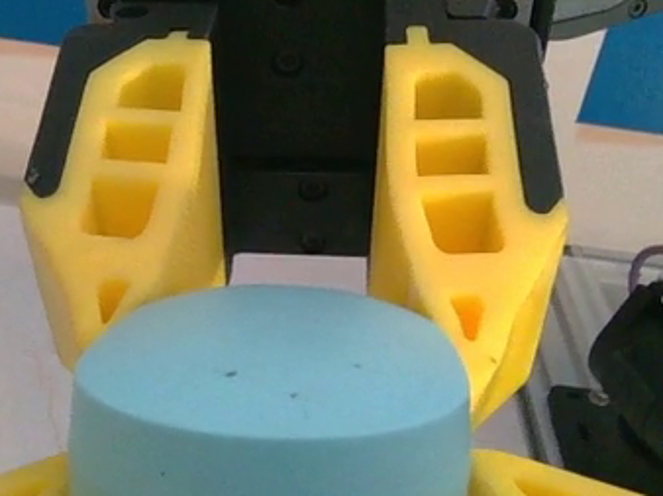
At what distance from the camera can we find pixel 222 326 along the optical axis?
84 mm

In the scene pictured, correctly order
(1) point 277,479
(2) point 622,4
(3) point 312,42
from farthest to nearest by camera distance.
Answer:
(2) point 622,4 > (3) point 312,42 > (1) point 277,479

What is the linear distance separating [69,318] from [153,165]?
2.6 centimetres

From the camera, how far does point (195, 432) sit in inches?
2.52

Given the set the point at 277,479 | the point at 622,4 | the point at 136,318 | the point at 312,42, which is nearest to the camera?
the point at 277,479

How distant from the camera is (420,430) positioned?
0.224ft

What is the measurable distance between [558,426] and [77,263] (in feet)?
1.596

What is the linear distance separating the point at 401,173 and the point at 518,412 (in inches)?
18.73

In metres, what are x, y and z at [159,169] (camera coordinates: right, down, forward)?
(-0.026, -0.012, 0.114)

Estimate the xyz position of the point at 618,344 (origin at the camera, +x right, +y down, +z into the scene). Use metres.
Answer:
(0.154, 0.051, 0.434)

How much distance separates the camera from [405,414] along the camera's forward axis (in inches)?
2.71

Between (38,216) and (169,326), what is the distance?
1.49 inches

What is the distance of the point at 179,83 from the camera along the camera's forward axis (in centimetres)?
12.6

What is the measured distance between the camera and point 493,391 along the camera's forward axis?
0.109m

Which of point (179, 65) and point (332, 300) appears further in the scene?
point (179, 65)

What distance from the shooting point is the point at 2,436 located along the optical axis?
1.516 feet

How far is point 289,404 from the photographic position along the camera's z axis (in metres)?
0.068

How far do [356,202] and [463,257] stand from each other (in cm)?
6.2

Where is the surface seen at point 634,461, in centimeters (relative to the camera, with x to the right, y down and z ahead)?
(17.1, 12.1, 45.9)

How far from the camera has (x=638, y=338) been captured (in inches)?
16.80

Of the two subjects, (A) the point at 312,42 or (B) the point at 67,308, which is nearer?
(B) the point at 67,308

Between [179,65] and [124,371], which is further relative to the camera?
[179,65]
